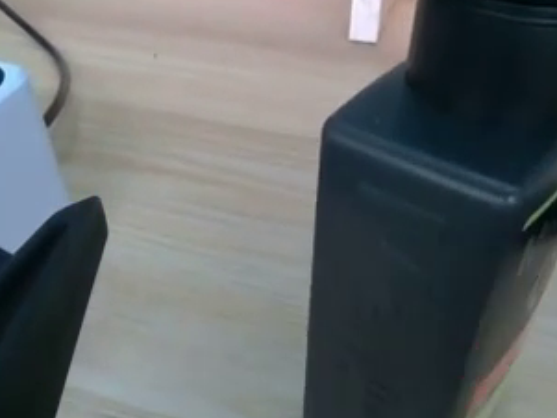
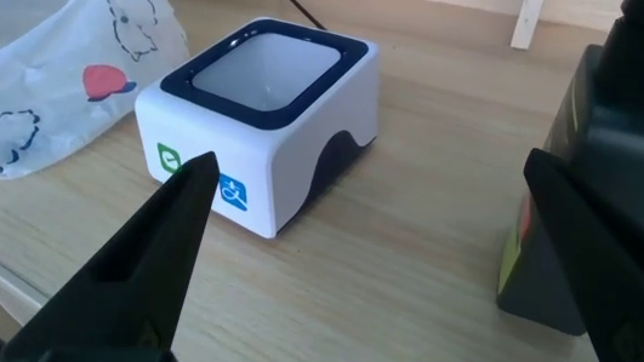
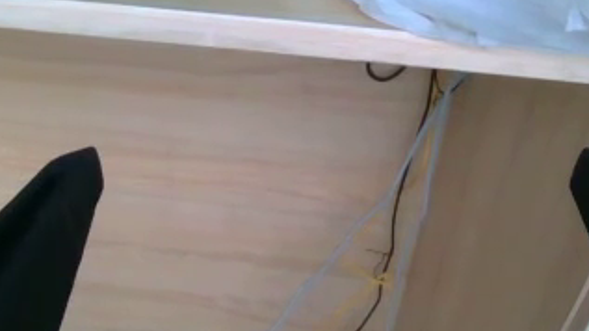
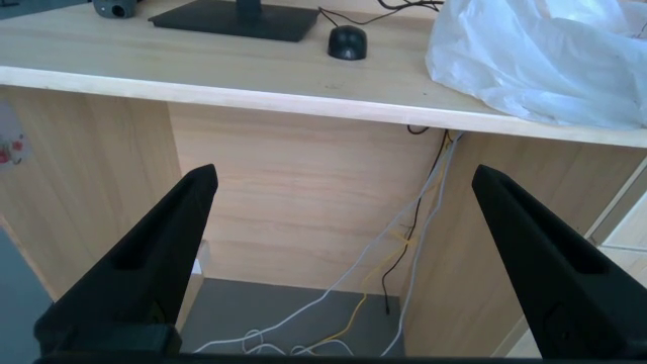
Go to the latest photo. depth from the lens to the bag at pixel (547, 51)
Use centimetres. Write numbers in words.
twenty-nine centimetres
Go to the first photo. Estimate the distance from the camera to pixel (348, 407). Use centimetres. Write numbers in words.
fourteen centimetres
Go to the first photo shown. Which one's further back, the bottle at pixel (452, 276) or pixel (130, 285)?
pixel (130, 285)
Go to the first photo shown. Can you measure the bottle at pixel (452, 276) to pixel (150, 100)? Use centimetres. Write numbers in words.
twenty-five centimetres
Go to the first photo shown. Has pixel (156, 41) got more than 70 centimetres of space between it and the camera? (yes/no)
no
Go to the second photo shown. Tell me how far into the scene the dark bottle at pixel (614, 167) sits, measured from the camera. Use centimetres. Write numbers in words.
twelve centimetres
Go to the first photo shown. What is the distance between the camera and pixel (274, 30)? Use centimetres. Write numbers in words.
thirty-eight centimetres
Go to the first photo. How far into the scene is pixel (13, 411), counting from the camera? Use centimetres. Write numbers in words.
eight centimetres
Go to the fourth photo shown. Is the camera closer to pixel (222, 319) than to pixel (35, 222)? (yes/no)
no
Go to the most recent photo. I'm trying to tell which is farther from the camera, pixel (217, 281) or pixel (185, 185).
pixel (217, 281)
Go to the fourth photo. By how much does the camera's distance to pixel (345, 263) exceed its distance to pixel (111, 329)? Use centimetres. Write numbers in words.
one hundred eleven centimetres
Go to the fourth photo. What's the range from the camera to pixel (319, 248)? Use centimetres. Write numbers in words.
one hundred fourteen centimetres
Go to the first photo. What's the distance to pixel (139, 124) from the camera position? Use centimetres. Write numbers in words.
thirty centimetres
